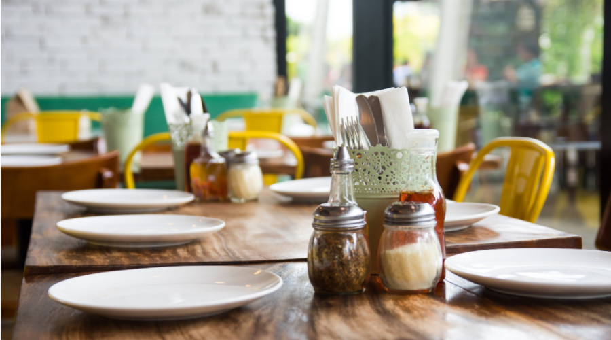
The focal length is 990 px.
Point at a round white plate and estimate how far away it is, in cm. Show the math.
Location: (165, 290)
Endpoints: (51, 296), (281, 284)
Size in pixels = sqrt((281 - 51)**2 + (296 - 284)**2) = 230 px
Physical size ~ 25.0 cm
Depth = focal length * physical size / size in pixels = 990 * 25.0 / 230 = 107.6 cm
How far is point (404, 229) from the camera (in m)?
1.050
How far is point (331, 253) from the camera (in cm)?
105.8
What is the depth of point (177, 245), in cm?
137.1
